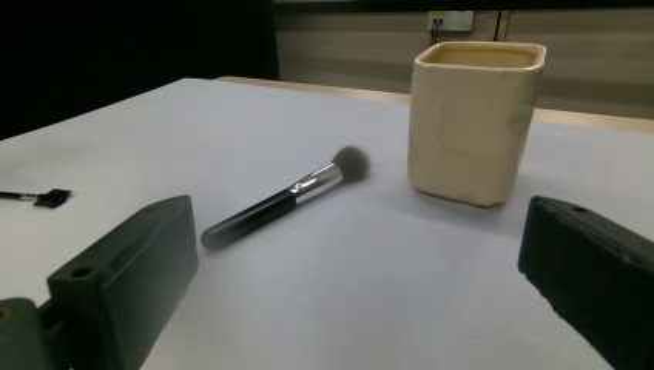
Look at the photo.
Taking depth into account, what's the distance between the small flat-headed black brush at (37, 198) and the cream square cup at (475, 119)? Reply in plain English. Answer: Estimated: 15.8 inches.
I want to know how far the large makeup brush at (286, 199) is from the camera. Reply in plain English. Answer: The large makeup brush at (286, 199) sits about 10.8 inches away.
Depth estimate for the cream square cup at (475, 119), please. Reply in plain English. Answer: Approximately 8.8 inches.
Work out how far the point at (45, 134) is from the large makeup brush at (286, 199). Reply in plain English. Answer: It comes to 17.3 inches.
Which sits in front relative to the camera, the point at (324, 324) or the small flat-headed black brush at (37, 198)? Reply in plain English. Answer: Going with the point at (324, 324).
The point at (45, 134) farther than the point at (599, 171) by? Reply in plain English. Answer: 7.5 inches farther.
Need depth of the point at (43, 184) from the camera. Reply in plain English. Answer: It's about 14.0 inches away.
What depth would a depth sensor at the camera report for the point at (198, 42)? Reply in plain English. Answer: Approximately 52.1 inches.
